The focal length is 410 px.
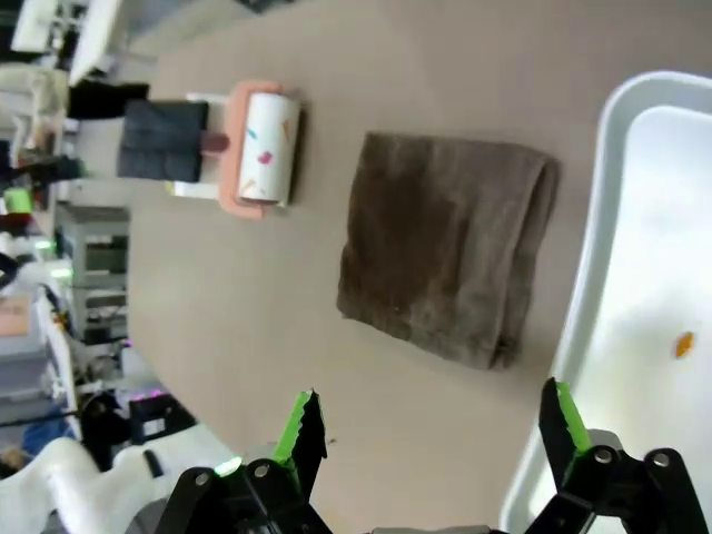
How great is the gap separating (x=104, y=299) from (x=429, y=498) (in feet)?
6.57

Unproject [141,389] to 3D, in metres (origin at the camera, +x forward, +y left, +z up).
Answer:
(2.054, 1.187, -0.631)

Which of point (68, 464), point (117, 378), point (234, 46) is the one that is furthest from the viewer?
point (117, 378)

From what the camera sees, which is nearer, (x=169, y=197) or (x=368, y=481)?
(x=368, y=481)

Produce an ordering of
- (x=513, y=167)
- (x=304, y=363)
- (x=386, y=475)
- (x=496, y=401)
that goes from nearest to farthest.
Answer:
(x=513, y=167) → (x=496, y=401) → (x=386, y=475) → (x=304, y=363)

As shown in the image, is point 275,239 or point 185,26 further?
point 185,26

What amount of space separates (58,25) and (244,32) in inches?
174.10

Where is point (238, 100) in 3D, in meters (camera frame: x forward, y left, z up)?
(0.349, 0.105, 0.169)

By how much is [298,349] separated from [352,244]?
0.440 ft

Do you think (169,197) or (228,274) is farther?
(169,197)

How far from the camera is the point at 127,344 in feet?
6.39

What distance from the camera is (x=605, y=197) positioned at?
0.671ft

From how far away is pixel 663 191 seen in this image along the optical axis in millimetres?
192

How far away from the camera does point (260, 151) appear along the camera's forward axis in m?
0.35

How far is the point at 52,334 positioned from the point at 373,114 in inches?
90.30

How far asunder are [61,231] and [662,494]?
2.38 meters

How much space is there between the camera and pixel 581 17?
0.21 metres

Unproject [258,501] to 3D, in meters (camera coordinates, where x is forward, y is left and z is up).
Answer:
(0.088, 0.022, -0.054)

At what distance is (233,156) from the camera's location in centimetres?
35.9

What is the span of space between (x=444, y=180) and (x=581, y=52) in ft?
0.46

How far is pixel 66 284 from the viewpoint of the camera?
1.64 meters

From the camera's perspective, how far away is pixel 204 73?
514 mm

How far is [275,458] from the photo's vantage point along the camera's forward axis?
0.10 meters
